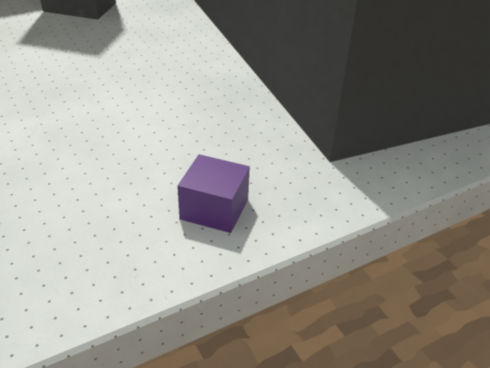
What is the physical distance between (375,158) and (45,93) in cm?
21.6

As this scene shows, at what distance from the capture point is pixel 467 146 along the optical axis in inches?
13.04

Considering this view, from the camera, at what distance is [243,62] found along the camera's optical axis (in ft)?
1.32

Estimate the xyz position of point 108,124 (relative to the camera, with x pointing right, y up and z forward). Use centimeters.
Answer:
(-8.4, 3.6, 33.6)

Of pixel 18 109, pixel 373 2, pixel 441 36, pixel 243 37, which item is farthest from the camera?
pixel 243 37

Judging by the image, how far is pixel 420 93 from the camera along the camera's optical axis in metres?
0.31

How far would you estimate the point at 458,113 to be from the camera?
0.33 meters

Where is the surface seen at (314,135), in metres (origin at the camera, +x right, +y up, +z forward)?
(0.041, 0.029, 0.325)

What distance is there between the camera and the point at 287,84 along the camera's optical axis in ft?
1.13

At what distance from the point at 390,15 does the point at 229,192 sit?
0.12 m

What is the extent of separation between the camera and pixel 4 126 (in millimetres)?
331

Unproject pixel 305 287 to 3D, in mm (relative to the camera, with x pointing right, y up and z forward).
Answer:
(31, -52, 276)

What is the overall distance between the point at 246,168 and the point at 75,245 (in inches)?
3.53

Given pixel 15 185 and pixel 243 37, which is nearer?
pixel 15 185

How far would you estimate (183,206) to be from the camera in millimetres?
268

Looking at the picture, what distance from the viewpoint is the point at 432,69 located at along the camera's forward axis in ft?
0.98

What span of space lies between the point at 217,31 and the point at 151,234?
229 millimetres

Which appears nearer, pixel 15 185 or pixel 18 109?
pixel 15 185

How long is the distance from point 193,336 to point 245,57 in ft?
0.73

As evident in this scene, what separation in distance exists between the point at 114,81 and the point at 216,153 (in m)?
0.11

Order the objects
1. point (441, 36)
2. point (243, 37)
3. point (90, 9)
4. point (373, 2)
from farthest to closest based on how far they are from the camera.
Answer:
1. point (90, 9)
2. point (243, 37)
3. point (441, 36)
4. point (373, 2)

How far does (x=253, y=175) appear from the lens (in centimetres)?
30.3

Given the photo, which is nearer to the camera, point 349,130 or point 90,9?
point 349,130
